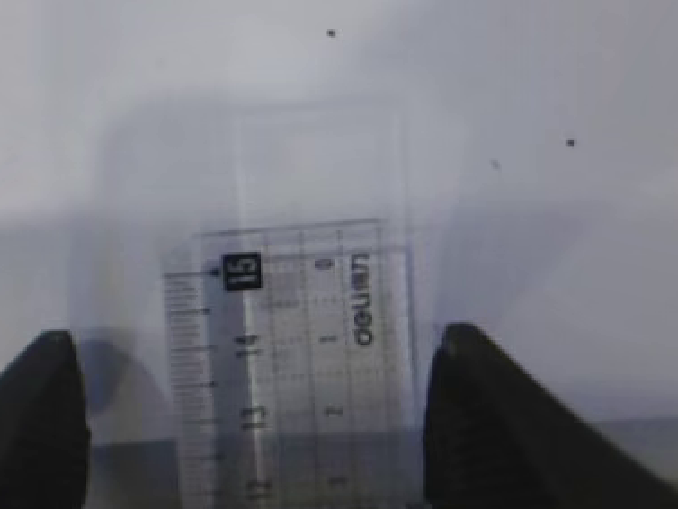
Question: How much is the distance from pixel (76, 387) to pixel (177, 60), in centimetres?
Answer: Somewhere around 4.6 cm.

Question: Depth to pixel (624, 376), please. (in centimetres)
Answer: Close to 14.0 cm.

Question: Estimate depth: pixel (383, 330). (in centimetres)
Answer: 12.9 cm from the camera.

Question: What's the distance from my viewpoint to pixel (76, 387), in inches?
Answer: It's roughly 4.3 in from the lens.

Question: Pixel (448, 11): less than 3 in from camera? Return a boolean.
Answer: False

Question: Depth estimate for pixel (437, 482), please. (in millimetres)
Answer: The depth is 120 mm.

